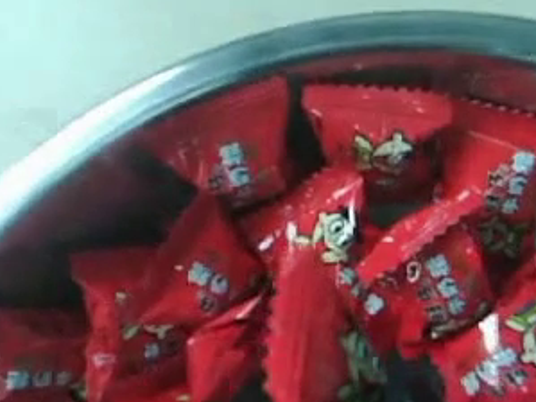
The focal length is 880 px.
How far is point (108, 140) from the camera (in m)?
0.173
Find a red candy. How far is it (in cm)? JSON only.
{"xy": [373, 130], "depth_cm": 17.7}
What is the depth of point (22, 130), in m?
0.212
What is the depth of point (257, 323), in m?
0.177
